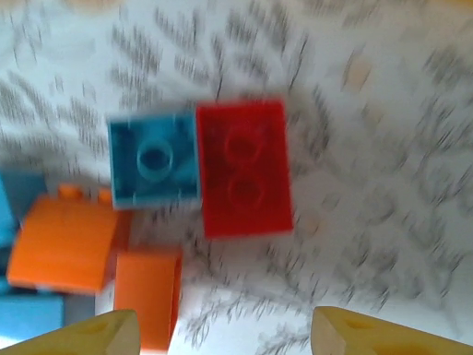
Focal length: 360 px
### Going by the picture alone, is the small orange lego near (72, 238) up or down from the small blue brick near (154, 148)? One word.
down

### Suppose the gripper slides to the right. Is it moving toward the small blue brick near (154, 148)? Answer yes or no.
no

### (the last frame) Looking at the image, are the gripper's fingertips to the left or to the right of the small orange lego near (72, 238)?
right

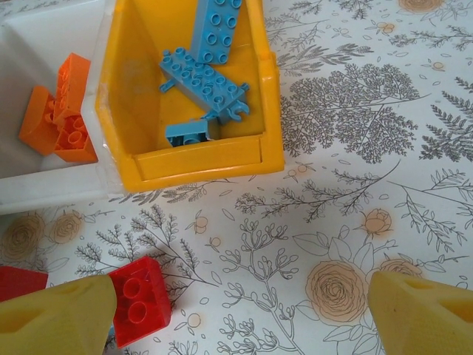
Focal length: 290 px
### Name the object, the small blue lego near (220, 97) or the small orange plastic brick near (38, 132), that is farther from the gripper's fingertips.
the small orange plastic brick

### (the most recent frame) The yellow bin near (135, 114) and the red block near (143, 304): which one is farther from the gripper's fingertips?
the yellow bin

